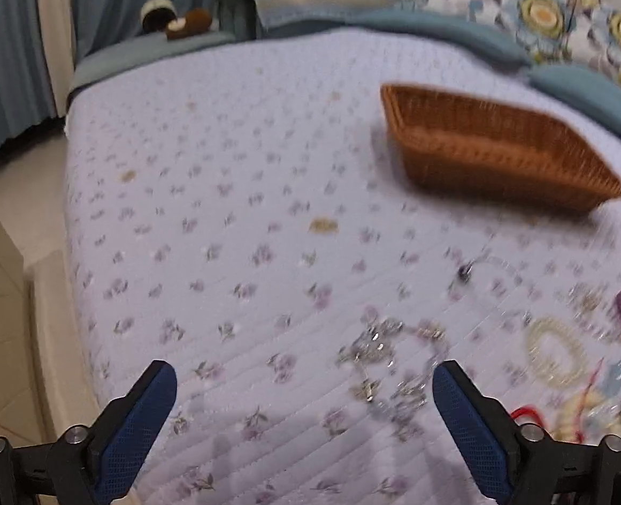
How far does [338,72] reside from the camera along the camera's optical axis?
0.597m

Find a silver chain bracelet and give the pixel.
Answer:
(384, 365)

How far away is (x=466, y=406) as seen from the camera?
8.1cm

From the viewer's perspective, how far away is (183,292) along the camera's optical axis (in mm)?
204

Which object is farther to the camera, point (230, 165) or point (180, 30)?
point (180, 30)

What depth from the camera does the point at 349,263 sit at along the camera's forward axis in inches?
8.90

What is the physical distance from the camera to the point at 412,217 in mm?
267

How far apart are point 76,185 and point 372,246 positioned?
1.102 feet

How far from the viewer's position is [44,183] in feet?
3.892

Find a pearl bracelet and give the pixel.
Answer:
(555, 351)

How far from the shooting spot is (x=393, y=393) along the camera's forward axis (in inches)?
6.25

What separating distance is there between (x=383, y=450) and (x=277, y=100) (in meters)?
0.471

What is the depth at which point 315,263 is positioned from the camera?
8.84 inches

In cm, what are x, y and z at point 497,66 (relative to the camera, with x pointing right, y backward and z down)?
(53.5, -72.7, -54.3)

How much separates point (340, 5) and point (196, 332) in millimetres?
1295

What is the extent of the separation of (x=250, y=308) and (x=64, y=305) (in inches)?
32.77

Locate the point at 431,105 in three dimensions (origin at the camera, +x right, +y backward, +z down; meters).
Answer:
(0.156, -0.379, -0.192)

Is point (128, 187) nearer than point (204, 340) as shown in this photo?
No

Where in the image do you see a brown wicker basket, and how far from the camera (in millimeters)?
(501, 148), 376 millimeters

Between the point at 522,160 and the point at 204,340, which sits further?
the point at 522,160
